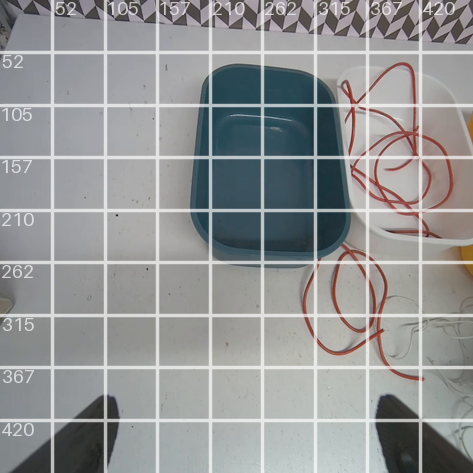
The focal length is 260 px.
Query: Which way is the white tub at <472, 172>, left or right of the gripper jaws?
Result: Right.
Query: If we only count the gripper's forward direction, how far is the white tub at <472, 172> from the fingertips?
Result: About 273 mm.
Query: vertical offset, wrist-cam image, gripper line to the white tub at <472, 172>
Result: 24 mm up.
